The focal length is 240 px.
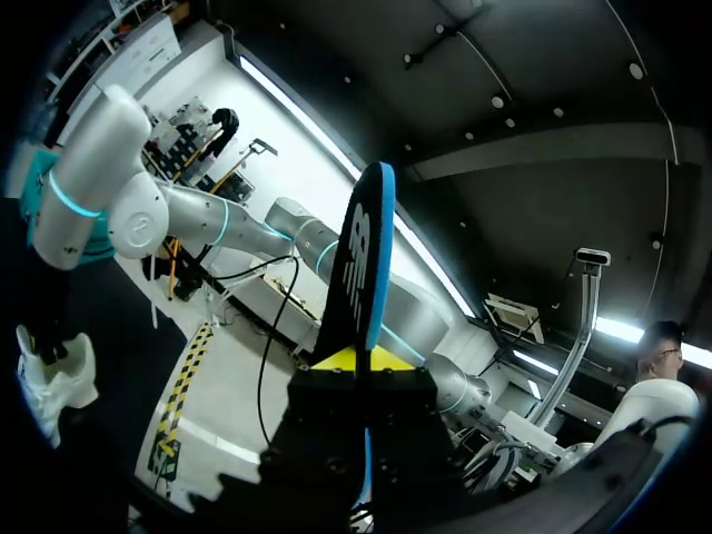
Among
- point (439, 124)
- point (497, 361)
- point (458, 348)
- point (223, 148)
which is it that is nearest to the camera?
point (223, 148)

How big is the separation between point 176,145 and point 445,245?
4143 mm

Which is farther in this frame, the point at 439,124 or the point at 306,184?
the point at 306,184

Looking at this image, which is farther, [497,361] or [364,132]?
[497,361]

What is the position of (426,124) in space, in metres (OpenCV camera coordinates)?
(0.777, -1.635, 2.353)

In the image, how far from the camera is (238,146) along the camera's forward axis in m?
2.565

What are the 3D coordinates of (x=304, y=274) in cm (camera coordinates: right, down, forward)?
(-75.5, 15.9, 307.3)

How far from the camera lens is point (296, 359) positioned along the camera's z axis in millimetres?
3081

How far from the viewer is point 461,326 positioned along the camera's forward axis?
4.351 metres

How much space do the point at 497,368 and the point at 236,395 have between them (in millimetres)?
6049

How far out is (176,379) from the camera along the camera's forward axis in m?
1.056

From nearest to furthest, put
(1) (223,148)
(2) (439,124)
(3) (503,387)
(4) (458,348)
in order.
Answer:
(1) (223,148)
(2) (439,124)
(4) (458,348)
(3) (503,387)

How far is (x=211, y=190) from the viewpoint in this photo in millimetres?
1972

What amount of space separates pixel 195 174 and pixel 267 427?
277.8cm

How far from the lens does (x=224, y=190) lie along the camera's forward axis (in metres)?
2.265

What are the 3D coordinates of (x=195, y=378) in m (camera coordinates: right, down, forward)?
(-1.222, 0.860, 1.248)

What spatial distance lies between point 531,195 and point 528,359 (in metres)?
3.653

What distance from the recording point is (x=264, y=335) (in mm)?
2945

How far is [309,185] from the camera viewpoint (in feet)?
9.823

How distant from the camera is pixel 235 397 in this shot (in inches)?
57.23

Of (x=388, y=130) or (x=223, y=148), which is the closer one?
(x=223, y=148)

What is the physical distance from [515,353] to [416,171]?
14.230 feet

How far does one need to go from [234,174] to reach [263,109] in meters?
1.182
